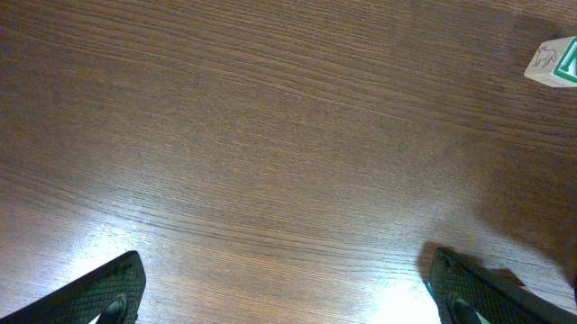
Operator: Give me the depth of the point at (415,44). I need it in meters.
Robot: 0.256
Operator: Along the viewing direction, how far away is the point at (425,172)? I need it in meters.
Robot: 0.283
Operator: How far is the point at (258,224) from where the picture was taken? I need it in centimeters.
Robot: 30.4
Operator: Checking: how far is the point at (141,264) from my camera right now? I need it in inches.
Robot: 3.7
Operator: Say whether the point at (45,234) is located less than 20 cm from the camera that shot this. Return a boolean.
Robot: False
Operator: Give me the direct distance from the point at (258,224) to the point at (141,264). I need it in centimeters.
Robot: 21.3
